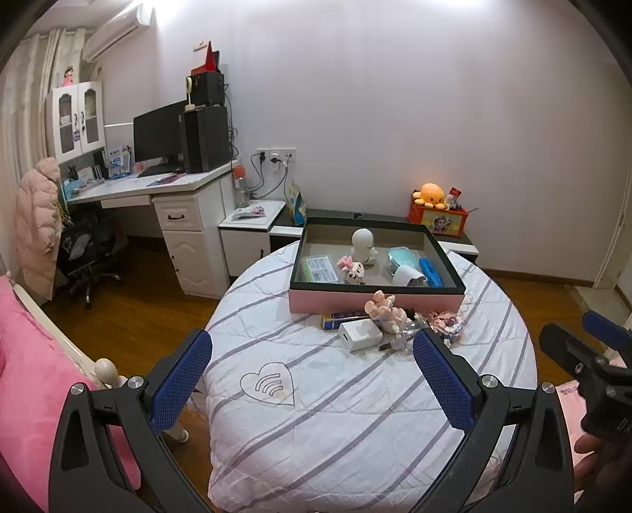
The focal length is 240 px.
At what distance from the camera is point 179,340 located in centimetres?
112.5

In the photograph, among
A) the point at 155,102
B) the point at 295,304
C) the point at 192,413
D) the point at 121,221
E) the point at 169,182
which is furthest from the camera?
the point at 121,221

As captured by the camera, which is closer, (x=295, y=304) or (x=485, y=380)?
(x=485, y=380)

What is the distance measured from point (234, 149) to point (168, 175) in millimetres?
463

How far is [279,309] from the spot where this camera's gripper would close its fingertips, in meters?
0.25

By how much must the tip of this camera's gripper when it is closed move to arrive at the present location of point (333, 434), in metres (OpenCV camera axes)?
(0.025, 0.151, 0.080)

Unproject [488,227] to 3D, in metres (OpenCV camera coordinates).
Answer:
(1.275, -0.230, 1.394)

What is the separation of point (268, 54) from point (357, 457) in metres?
1.69

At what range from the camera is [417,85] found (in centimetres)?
103.3

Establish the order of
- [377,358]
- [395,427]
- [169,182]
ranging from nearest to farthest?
[395,427] < [377,358] < [169,182]

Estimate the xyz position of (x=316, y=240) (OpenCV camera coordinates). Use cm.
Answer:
(1.6, -4.4, 55.1)

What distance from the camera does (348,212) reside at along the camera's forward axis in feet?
4.91

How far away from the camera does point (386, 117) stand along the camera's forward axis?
1.18m

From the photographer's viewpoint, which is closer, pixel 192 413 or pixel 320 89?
pixel 192 413

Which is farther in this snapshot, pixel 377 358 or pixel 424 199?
pixel 424 199

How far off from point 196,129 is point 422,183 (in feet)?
4.43

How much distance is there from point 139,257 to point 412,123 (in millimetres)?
2344

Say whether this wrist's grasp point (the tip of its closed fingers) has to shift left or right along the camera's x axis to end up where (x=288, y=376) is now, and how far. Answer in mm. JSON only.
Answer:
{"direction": "left", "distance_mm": 26}

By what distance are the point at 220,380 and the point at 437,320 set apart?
1.045 ft

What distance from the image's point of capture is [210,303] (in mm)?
1380

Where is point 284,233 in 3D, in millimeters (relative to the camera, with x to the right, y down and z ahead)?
(-130, -139, 1264)

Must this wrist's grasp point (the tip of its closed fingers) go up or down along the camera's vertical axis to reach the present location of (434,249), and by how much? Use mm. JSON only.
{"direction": "up", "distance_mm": 57}

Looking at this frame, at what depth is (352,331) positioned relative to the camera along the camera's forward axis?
1.030 ft

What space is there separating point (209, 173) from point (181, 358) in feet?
4.19

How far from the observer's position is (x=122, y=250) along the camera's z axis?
1901mm

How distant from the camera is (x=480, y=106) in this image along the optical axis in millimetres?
989

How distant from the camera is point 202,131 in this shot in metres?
1.07
